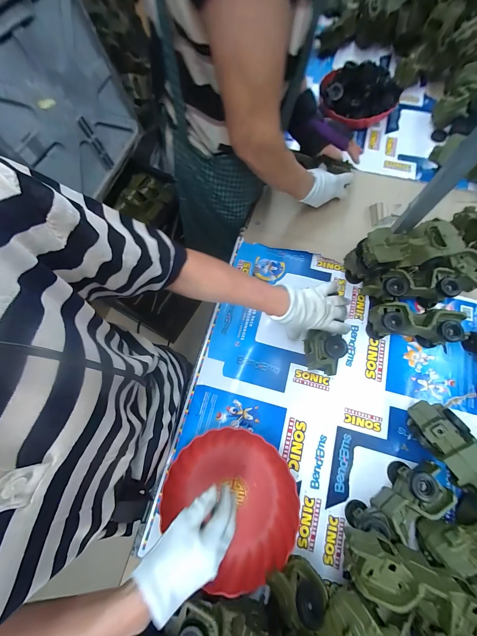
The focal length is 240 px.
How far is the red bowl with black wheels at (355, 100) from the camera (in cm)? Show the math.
Edges: (319, 92), (402, 92)
True size ≈ 25.7 cm
Size in pixels = 402 − 319 = 83 px
Distance from the camera = focal length × true size / size in pixels = 240 × 25.7 / 83 = 74.3 cm
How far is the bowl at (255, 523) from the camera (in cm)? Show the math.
Edges: (228, 427), (228, 598)
True size ≈ 32.3 cm
Size in pixels = 598 − 427 = 171 px
Distance from the camera = focal length × true size / size in pixels = 240 × 32.3 / 171 = 45.3 cm
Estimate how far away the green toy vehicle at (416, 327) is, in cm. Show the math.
Edges: (367, 318), (466, 333)
True size ≈ 21.9 cm
Size in pixels = √((466 − 367)² + (333 − 318)²) = 100 px
Distance from the camera = focal length × true size / size in pixels = 240 × 21.9 / 100 = 52.6 cm
